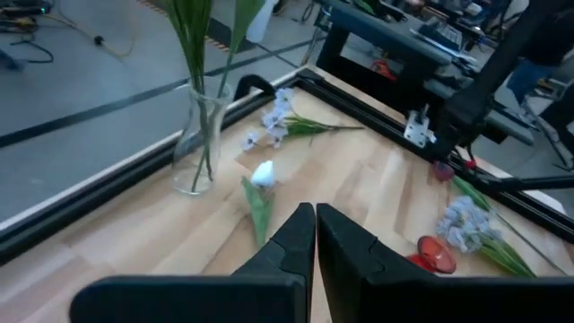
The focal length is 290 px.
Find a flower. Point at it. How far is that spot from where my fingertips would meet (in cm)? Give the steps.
Where the fingertips would meet: pixel (316, 215), depth ≈ 11.0 cm
Flower: pixel (262, 178), depth ≈ 40.1 cm
Forward = object depth - fingertip depth = 40.1 - 11.0 = 29.1 cm
Right of the fingertips ≈ -4.8 cm
Down from the fingertips ≈ 0.0 cm
Total distance = √(forward² + right² + down²) = √(29.1² + (-4.8)² + 0.0²) = 29.5 cm
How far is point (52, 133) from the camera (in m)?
1.433
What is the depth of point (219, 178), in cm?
40.8
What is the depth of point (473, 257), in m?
0.466
